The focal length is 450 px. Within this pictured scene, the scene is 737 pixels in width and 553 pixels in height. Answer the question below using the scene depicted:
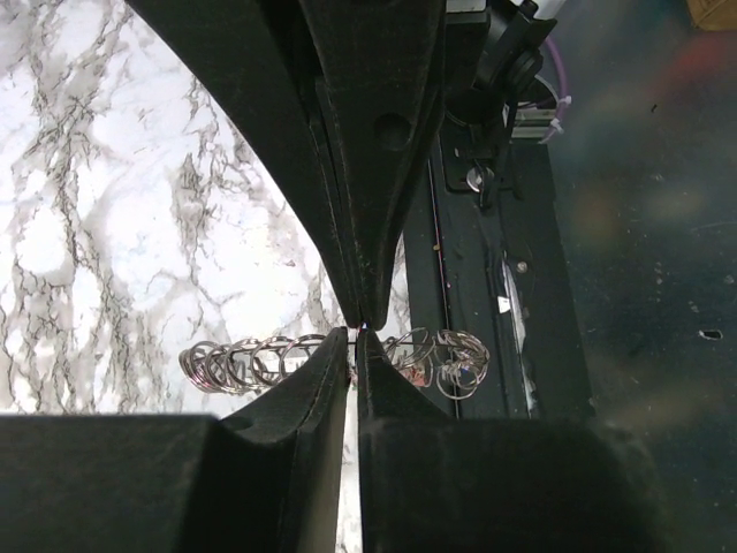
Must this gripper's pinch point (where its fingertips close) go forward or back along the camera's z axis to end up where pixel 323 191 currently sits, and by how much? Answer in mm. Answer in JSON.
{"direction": "back", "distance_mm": 38}

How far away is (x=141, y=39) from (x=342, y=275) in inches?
19.34

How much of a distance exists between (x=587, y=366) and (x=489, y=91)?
27.3 centimetres

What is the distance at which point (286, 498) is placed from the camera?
0.05m

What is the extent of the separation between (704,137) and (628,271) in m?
0.20

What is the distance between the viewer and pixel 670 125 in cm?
50.4

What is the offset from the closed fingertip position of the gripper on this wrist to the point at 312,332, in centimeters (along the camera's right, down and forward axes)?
(-4.7, 2.7, 25.8)

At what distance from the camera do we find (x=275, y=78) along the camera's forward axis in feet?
0.27

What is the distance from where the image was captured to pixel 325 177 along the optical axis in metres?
0.11

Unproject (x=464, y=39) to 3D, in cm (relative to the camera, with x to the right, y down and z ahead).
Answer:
(2.3, -6.0, 11.2)

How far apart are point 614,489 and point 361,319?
0.398 feet

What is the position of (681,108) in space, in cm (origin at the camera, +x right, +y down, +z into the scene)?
(35.5, -19.9, 51.2)

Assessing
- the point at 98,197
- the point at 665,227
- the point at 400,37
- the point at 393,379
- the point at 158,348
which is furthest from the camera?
the point at 665,227

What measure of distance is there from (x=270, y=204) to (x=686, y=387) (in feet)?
1.42

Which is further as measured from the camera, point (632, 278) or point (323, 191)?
point (632, 278)

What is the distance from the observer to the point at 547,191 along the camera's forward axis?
46.6cm

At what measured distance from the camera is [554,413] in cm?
40.4

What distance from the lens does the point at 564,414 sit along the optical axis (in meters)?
0.40

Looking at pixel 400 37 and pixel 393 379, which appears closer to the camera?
pixel 400 37

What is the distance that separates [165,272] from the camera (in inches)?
16.18

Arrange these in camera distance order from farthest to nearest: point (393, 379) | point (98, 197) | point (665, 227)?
1. point (665, 227)
2. point (98, 197)
3. point (393, 379)

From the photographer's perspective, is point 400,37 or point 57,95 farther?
point 57,95

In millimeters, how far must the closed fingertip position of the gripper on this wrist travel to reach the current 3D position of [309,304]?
270

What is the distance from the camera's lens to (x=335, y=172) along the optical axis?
0.345 ft

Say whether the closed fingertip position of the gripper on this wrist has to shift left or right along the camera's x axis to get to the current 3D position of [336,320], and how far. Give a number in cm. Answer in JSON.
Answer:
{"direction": "left", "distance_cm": 2.5}

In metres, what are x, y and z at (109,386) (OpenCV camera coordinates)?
(-0.222, 0.089, 0.380)

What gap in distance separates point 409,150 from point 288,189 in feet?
0.11
